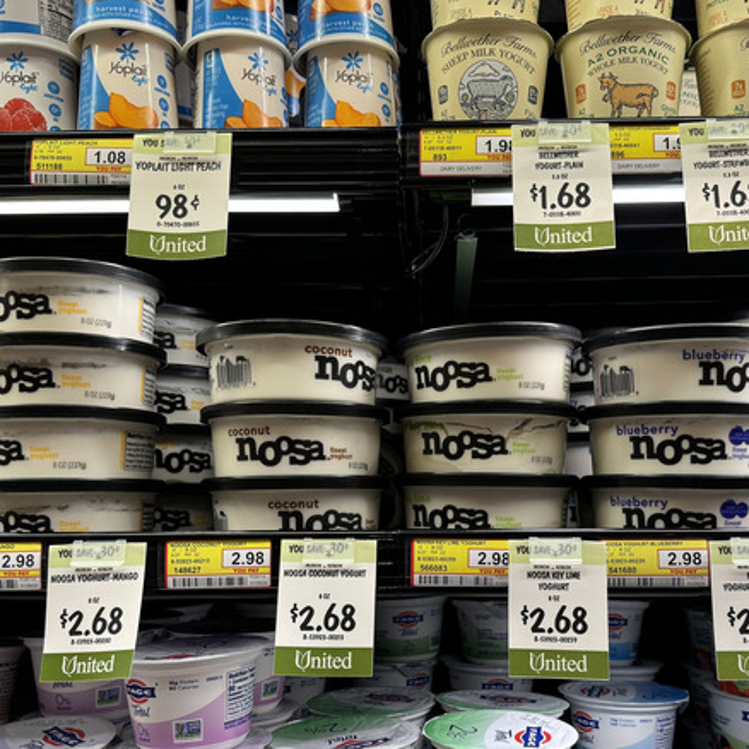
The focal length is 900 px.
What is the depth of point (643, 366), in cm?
56.6
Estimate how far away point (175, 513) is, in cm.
64.9
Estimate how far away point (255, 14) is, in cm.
63.0
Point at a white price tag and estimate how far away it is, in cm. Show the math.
Pixel: (325, 607)
Edge pixels: (317, 674), (334, 539)
Apparent span = √((334 - 317)² + (674 - 539)²) = 136 px
True span ≈ 7.8 cm
Distance from the camera = focal length · true span / apparent span = 900 · 7.8 / 136 = 51.6 cm
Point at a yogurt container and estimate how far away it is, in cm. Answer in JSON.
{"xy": [681, 363], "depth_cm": 55.9}
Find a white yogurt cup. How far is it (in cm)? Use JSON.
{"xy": [65, 298], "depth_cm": 57.0}
